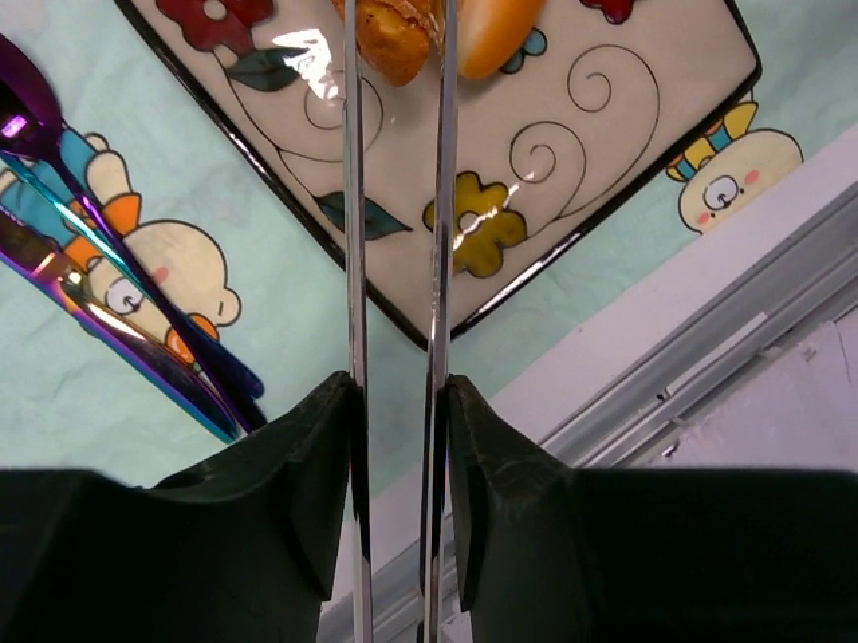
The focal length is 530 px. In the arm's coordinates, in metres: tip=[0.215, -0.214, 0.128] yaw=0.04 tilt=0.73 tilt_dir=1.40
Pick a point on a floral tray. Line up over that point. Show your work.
Floral tray: at (603, 97)
Where the gripper would land: (368, 323)
Offset right in the picture: about 0.111 m
Offset up in the picture: about 0.106 m
Picture right, in the arm's axes = (cos(yaw), sin(yaw)) = (cos(0.04), sin(0.04)) = (0.999, 0.040)
Picture up, in the arm's axes = (-sin(yaw), cos(yaw)) = (-0.040, 0.999)
Move = offset right * picture right + offset up * picture up = 0.111 * (0.999, 0.040) + 0.106 * (-0.040, 0.999) = (0.107, 0.110) m
Goal = tip + move = (0.215, -0.214) + (0.107, 0.110) = (0.322, -0.104) m
Length of the move = sqrt(0.107^2 + 0.110^2) = 0.153 m
Lined up before the move (within 0.02 m)? 0.153 >= 0.02, so no
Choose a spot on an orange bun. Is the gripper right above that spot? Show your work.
Orange bun: at (496, 27)
Where the gripper would land: (368, 323)
Offset right in the picture: about 0.047 m
Offset up in the picture: about 0.119 m
Picture right, in the arm's axes = (cos(yaw), sin(yaw)) = (cos(0.04), sin(0.04)) = (0.999, 0.040)
Picture up, in the arm's axes = (-sin(yaw), cos(yaw)) = (-0.040, 0.999)
Move = offset right * picture right + offset up * picture up = 0.047 * (0.999, 0.040) + 0.119 * (-0.040, 0.999) = (0.042, 0.121) m
Goal = tip + move = (0.215, -0.214) + (0.042, 0.121) = (0.257, -0.093) m
Length of the move = sqrt(0.042^2 + 0.121^2) = 0.128 m
Lined up (within 0.02 m)? 0.128 >= 0.02, so no
